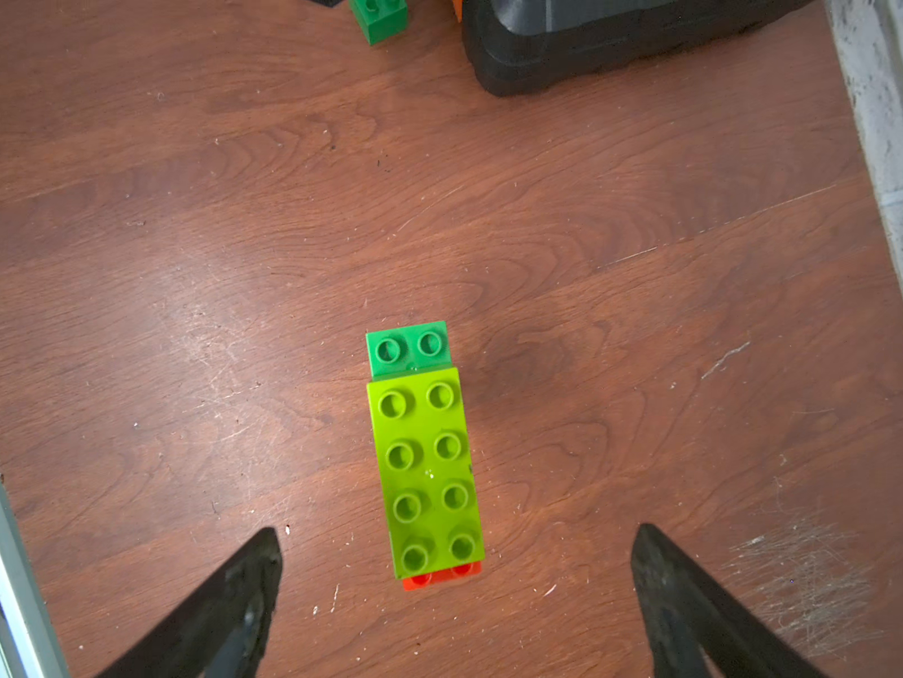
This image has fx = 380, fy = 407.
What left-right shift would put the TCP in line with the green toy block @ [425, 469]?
12 mm left
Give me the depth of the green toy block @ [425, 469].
130 mm
